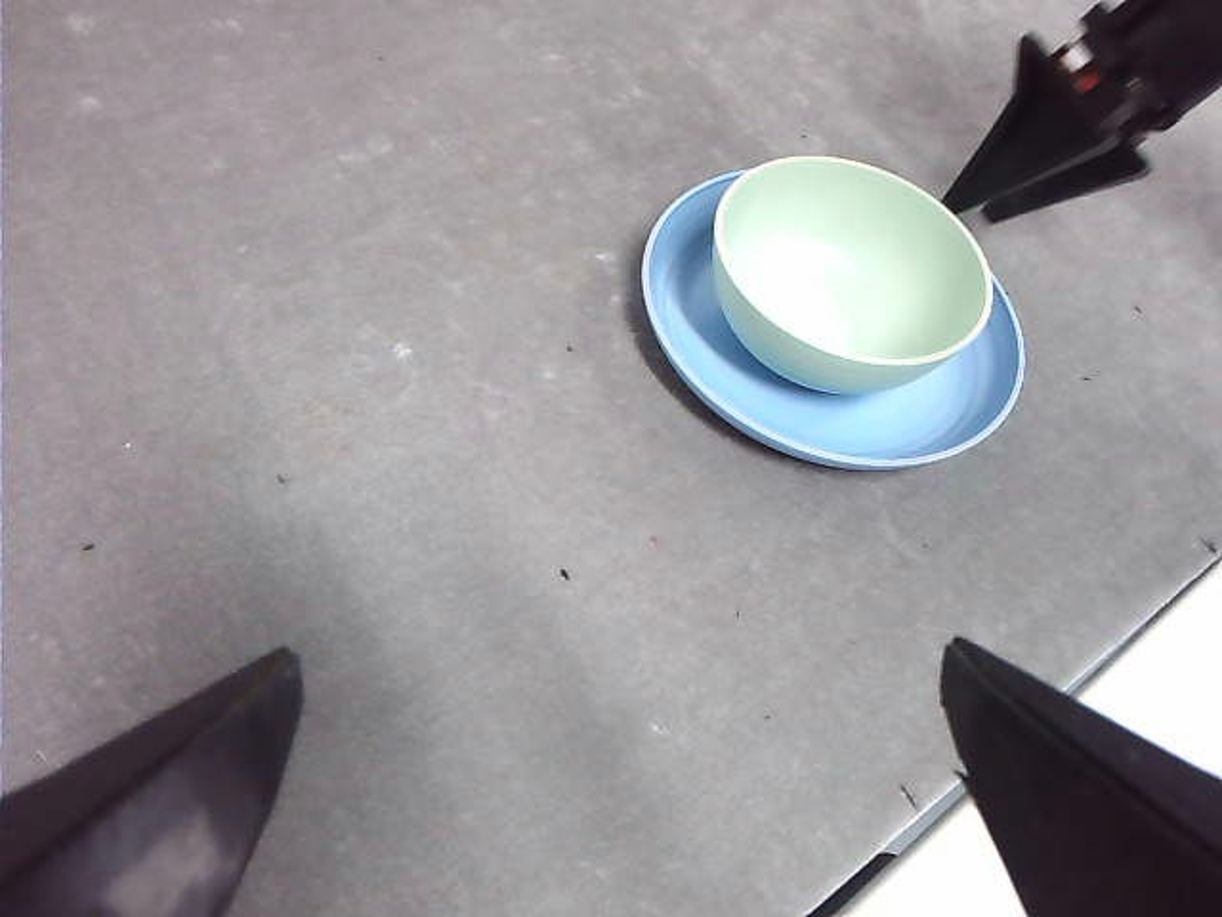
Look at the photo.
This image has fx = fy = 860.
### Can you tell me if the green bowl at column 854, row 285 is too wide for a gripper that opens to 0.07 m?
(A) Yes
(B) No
A

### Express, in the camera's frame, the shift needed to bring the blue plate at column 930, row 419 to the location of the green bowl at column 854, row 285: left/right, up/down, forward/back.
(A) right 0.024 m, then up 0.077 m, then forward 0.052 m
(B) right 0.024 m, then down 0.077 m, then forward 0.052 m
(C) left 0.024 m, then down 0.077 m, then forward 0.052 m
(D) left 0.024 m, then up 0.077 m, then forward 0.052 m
D

